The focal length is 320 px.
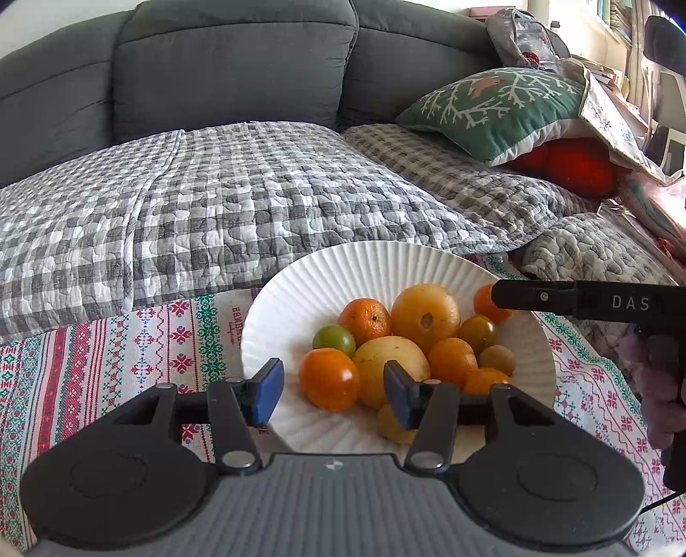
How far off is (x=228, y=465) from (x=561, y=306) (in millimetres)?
149

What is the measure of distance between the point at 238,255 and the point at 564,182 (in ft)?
1.724

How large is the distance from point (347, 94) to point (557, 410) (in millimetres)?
760

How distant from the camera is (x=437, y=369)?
18.3cm

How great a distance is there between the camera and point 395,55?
25.07 inches

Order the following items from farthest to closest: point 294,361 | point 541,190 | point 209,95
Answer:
point 209,95
point 541,190
point 294,361

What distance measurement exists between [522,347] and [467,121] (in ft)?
1.255

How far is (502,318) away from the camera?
21.2cm

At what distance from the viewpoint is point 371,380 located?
176 mm

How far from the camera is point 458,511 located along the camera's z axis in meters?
0.043

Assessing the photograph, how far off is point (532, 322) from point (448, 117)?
408 mm

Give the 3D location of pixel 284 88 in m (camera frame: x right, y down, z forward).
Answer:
(-0.109, -0.455, 0.600)

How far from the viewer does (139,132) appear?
1.838 ft

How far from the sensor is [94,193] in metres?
0.299

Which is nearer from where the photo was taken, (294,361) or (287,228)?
(294,361)

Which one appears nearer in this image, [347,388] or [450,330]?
[347,388]

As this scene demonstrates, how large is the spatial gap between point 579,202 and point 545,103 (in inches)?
6.90

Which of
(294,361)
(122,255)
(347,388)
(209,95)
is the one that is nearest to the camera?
(347,388)

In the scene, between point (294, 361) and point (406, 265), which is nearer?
point (294, 361)

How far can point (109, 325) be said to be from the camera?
0.226 m

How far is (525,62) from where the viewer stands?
0.550 meters

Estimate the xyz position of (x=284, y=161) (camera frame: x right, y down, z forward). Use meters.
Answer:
(-0.065, -0.176, 0.398)

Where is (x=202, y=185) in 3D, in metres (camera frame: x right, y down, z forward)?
(-0.146, -0.120, 0.320)
